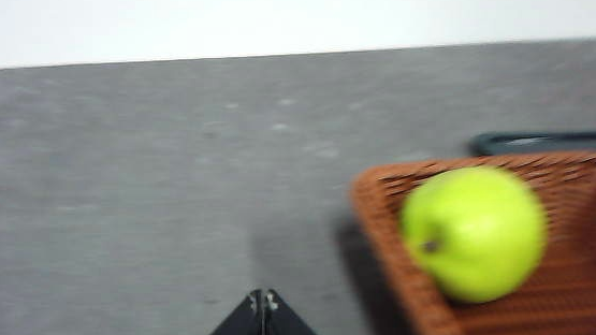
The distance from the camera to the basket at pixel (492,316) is 0.275 m.
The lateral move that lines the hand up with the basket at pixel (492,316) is 0.128 m to the right.
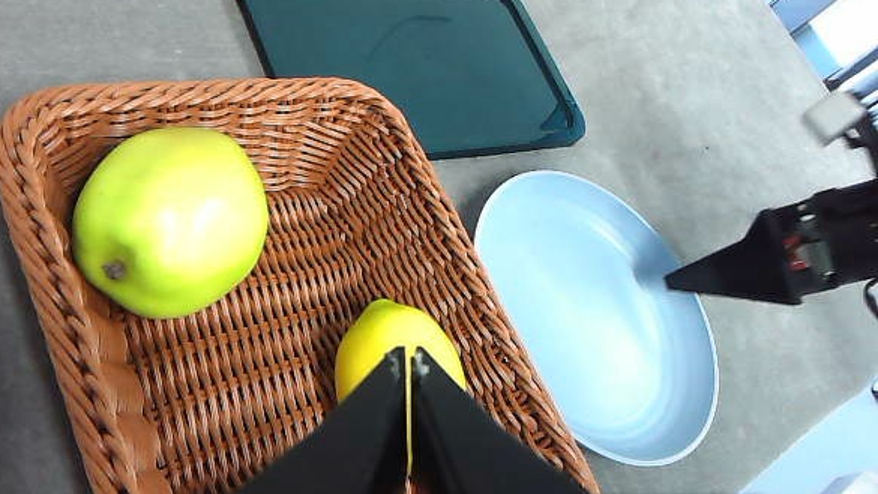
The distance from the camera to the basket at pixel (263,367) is 0.317 m.
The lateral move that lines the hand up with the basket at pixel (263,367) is 0.068 m to the left.
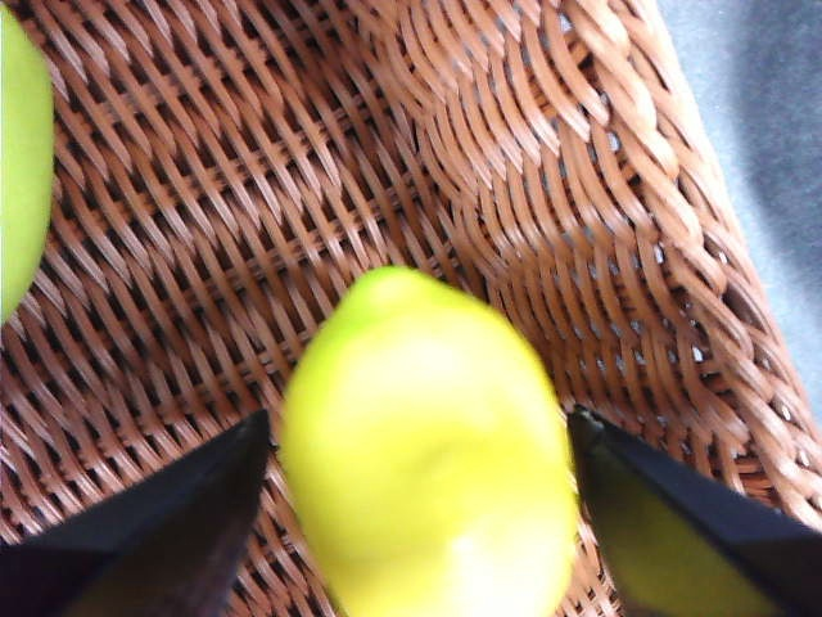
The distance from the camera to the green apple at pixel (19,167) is 0.093 m.
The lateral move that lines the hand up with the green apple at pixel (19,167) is 0.064 m to the left.
